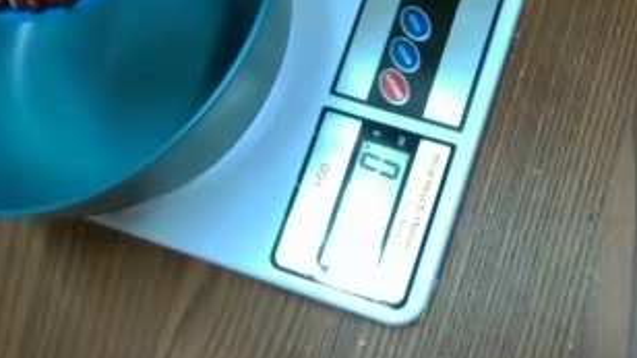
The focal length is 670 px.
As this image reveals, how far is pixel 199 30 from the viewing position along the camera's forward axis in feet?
0.922

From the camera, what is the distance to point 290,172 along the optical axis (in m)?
0.270

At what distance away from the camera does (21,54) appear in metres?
0.294

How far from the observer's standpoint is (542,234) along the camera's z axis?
25.9 centimetres

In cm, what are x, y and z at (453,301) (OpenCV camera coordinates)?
(5.4, 4.8, 26.1)

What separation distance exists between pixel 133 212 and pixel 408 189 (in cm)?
11.5

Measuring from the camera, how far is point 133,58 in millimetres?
286

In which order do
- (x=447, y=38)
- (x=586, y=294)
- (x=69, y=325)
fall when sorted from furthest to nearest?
(x=69, y=325), (x=447, y=38), (x=586, y=294)

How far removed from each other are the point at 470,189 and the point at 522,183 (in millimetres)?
21

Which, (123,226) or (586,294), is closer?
(586,294)

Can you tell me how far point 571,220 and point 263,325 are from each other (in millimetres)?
131

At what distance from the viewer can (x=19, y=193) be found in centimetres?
25.2

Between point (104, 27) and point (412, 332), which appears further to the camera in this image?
point (104, 27)

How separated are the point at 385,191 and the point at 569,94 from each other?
0.283ft

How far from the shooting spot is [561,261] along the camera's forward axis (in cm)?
25.4

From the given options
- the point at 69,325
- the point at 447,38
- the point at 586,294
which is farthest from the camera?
the point at 69,325

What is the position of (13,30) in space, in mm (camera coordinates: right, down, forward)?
(-130, -64, 295)

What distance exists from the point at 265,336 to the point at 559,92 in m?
0.157

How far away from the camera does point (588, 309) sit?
0.812 ft

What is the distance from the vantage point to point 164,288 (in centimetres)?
29.6

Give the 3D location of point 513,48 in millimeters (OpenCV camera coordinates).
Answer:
(83, -55, 281)

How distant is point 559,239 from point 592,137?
1.71 inches

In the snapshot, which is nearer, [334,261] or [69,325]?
[334,261]
